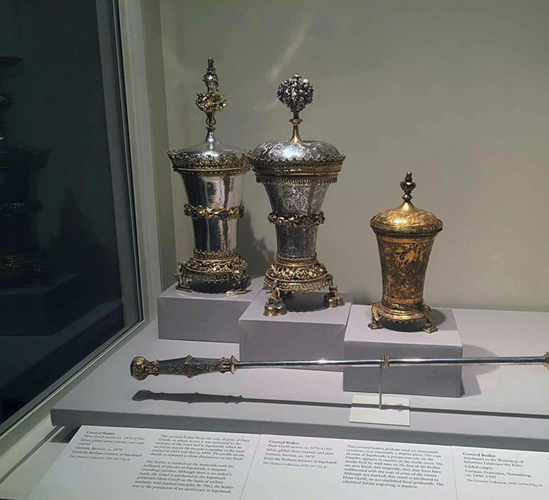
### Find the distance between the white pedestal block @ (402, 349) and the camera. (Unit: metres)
1.20

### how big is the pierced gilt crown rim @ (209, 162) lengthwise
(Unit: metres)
0.12

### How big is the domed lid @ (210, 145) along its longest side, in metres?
0.18

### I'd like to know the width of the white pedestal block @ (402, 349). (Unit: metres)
0.16

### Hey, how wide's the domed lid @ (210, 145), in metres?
0.11

